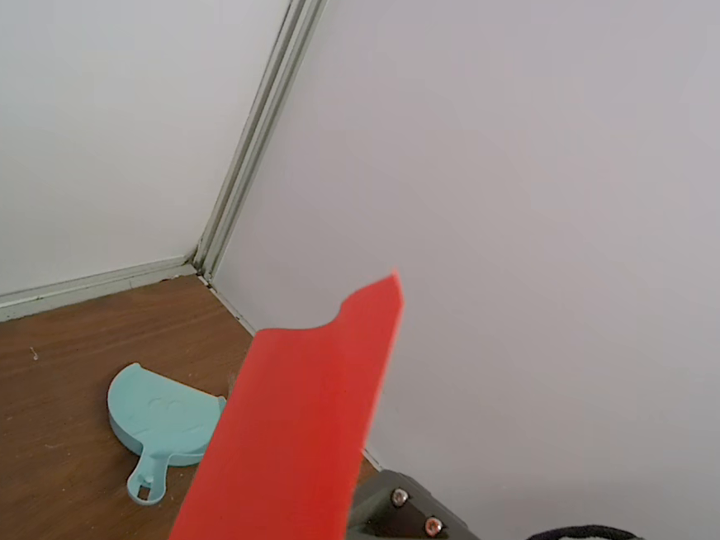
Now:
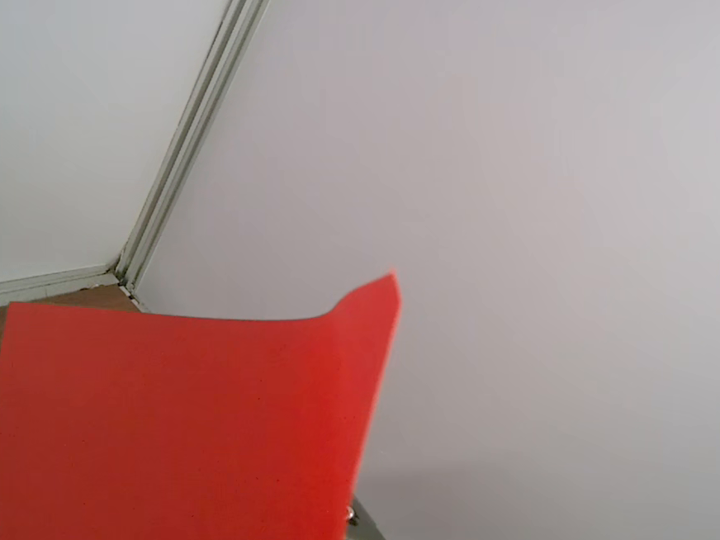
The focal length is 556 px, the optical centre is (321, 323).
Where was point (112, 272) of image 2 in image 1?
[190, 263]
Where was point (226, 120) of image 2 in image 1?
[294, 109]
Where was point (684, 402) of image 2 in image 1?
out of view
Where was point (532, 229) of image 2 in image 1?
[620, 198]
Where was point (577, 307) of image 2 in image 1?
[672, 279]
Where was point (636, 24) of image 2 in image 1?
out of view
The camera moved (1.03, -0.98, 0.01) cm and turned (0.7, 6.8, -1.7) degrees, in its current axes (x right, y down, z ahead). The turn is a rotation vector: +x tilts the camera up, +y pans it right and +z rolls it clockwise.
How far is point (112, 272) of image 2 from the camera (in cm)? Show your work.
Same point in image 1: (190, 263)
Lens distortion: small
Without the rotation = (190, 263) rotated by (-0.7, -6.8, 1.7) degrees = (120, 263)
Parallax in y = 263 - 272 = -9 px, too small to triangulate
Depth by eye: about 87.2 cm
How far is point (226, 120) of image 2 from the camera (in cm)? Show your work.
Same point in image 1: (294, 109)
Lens distortion: small, but non-square pixels can throw off triangulation
Depth by eye: about 76.1 cm
